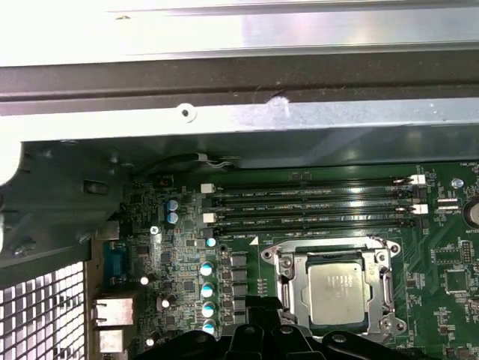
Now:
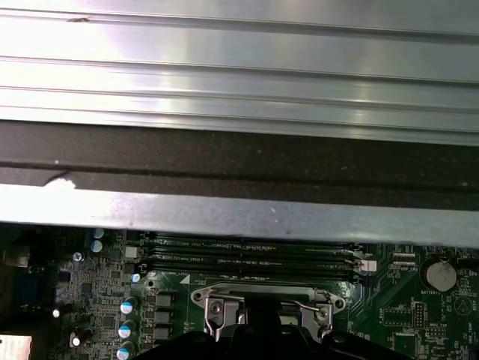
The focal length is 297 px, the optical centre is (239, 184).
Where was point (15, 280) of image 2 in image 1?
[104, 254]
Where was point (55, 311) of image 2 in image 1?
[143, 279]
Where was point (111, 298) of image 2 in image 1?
[189, 265]
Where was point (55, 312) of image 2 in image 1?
[143, 279]
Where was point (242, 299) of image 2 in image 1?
[310, 252]
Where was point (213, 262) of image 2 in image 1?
[278, 222]
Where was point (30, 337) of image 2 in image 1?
[131, 300]
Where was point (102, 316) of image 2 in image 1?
[183, 281]
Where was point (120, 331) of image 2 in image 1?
[203, 291]
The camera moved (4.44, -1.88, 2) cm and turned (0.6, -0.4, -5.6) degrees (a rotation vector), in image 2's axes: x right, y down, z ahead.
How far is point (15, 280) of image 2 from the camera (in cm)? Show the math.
Same point in image 1: (104, 254)
Lens distortion: small
Without the rotation = (104, 254) rotated by (-0.6, 0.4, 5.6) degrees = (100, 244)
Parallax in x = 100 - 15 = 85 px
Pixels from centre = 100 - 239 = -139 px
Depth = (focal length · move right - pixels from centre · move ahead) / parallax = (297 · 4.44 - (-139) · 2) / 85 = (1318.68 - (-278)) / 85 = 1596.68 / 85 = 18.8 cm
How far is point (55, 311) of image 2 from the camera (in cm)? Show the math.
Same point in image 1: (143, 279)
Lens distortion: small
Without the rotation = (143, 279) rotated by (-0.6, 0.4, 5.6) degrees = (136, 272)
Parallax in x = 136 - 55 = 81 px
Pixels from centre = 136 - 239 = -103 px
Depth = (focal length · move right - pixels from centre · move ahead) / parallax = (297 · 4.44 - (-103) · 2) / 81 = (1318.68 - (-206)) / 81 = 1524.68 / 81 = 18.8 cm
